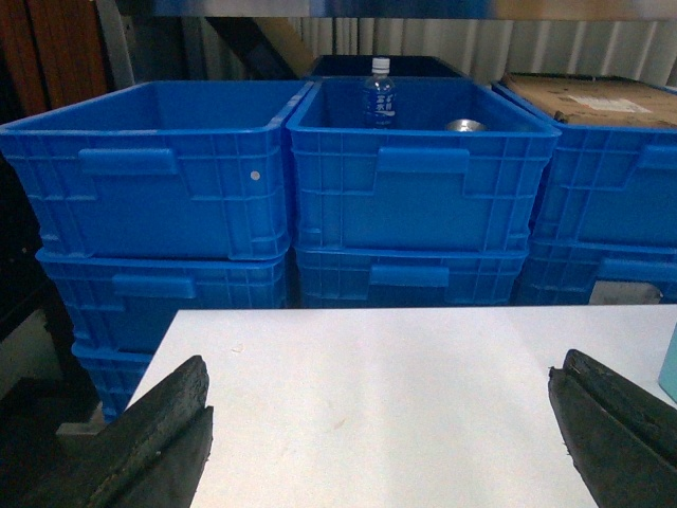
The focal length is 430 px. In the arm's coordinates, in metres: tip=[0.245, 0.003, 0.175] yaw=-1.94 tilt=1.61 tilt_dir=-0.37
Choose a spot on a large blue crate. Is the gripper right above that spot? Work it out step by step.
Large blue crate: pixel (417, 185)
Spot straight below the gripper: below the picture
Offset right in the picture ≈ 0.075 m
Offset up in the picture ≈ 0.421 m
Picture right, in the arm's axes = (cos(yaw), sin(yaw)) = (cos(-1.94), sin(-1.94)) = (-0.361, -0.933)
Picture up, in the arm's axes = (-sin(yaw), cos(yaw)) = (0.933, -0.361)
Move = offset right · picture right + offset up · picture up = 0.075 · (-0.361, -0.933) + 0.421 · (0.933, -0.361) = (0.366, -0.222) m
Goal = tip + move = (0.245, 0.003) + (0.366, -0.222) = (0.611, -0.219) m
Distance to move = √(0.366² + (-0.222)²) = 0.428 m
Lined up (within 0.02 m)? 0.428 ≥ 0.02, so no
